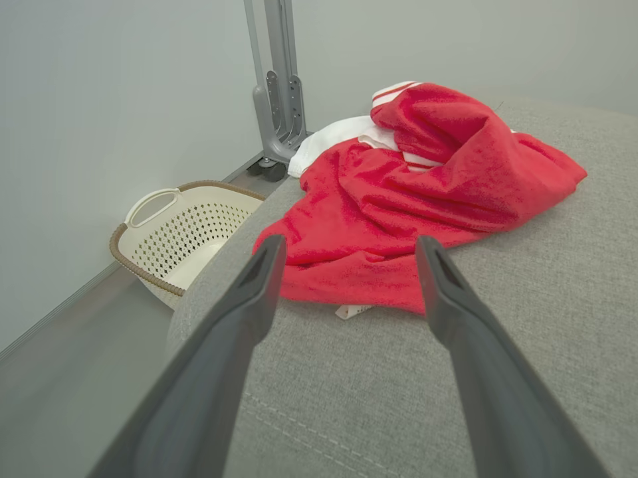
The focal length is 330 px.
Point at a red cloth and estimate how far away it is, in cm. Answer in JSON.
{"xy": [373, 204], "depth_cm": 22.7}
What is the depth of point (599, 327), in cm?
18.0
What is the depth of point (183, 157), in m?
0.67
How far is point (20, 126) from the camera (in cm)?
40.5
